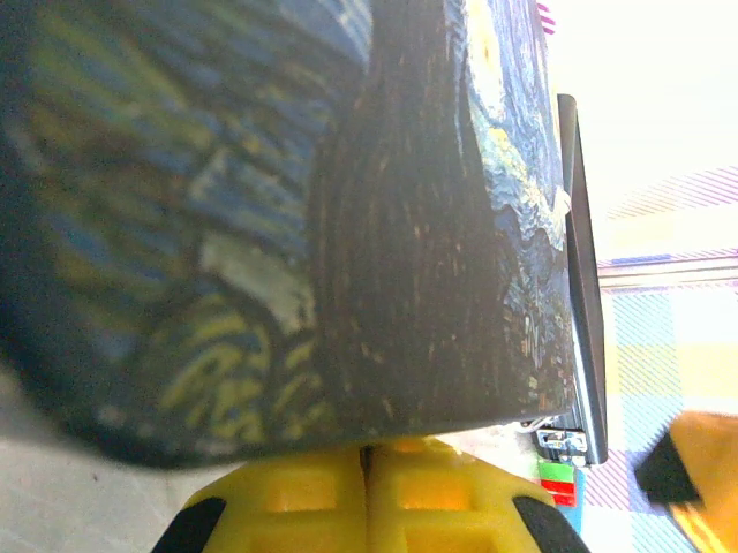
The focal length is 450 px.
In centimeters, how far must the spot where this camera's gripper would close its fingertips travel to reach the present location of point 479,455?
23.3

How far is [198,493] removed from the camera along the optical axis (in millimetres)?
64

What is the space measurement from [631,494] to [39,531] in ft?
2.664

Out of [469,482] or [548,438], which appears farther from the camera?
[548,438]

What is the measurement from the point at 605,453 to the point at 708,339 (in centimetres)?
45.3

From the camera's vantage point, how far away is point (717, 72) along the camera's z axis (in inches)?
17.76

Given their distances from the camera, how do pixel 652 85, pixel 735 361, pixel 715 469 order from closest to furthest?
1. pixel 715 469
2. pixel 652 85
3. pixel 735 361

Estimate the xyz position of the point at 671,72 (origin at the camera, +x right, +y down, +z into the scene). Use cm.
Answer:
(31.6, -21.1, 45.8)

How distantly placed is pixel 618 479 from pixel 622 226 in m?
0.395

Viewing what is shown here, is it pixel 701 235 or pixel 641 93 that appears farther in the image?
pixel 701 235

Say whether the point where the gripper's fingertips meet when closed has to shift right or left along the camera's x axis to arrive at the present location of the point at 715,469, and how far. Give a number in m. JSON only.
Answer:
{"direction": "right", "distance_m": 0.113}

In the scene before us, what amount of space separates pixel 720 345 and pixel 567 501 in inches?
17.63

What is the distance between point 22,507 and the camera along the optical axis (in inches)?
3.03

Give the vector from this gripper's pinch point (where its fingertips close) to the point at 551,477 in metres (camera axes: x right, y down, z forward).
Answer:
(0.197, 0.174, 0.377)

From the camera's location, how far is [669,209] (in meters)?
0.650

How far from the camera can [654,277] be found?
780 millimetres

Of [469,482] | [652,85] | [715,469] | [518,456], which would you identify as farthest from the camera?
[652,85]

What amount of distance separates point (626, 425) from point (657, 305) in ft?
0.707

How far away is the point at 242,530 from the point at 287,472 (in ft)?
0.048

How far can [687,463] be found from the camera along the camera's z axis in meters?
0.146

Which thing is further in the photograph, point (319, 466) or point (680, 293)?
point (680, 293)

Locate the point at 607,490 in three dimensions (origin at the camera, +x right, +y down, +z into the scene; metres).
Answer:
(0.381, 0.331, 0.697)

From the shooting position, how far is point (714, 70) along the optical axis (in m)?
0.450

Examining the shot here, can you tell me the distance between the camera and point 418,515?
5.9 cm

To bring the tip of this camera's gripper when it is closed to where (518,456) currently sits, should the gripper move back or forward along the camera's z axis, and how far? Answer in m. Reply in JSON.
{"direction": "forward", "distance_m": 0.301}

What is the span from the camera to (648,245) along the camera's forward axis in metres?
0.741

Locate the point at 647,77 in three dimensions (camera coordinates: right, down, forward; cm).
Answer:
(29.7, -20.9, 46.6)
